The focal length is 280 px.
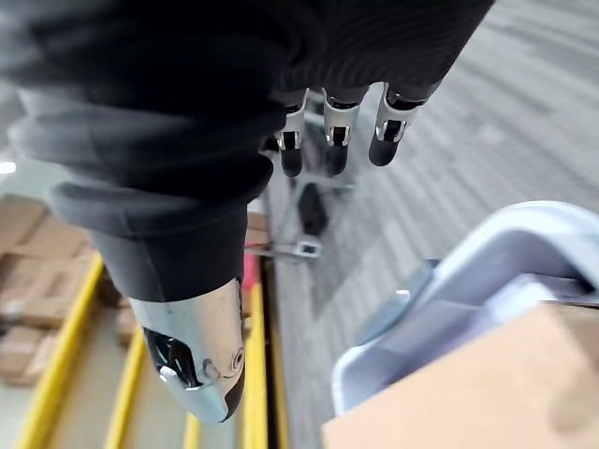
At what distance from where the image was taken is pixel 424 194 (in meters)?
1.039

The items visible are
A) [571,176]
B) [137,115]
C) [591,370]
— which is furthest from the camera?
[571,176]

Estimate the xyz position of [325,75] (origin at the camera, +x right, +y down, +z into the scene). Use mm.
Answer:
(8, -39, 69)

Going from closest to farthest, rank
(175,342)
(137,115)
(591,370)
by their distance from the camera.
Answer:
(137,115) → (175,342) → (591,370)

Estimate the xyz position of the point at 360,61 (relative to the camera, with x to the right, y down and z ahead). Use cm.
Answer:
(1.5, -3.8, 6.1)

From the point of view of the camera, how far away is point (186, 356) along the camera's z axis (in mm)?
71

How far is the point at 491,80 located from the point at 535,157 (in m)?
0.307

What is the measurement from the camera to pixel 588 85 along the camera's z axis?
608mm

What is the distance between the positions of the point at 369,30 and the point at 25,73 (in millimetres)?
54

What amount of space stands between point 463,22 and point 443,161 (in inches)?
41.63

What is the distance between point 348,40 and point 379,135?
112 millimetres

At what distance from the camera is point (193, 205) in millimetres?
53

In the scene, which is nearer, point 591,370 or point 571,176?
point 591,370

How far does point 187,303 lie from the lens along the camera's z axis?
0.067 metres

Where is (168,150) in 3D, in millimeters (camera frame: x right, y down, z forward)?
(-20, -14, 46)

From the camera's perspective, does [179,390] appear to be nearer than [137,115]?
No

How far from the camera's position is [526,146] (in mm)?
725

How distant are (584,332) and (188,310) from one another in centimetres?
20.5

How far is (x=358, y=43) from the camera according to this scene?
5.4cm

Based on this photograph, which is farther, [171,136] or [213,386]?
[213,386]

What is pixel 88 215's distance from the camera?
0.156ft

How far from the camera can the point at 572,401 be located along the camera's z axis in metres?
0.140

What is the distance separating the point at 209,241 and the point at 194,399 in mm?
47
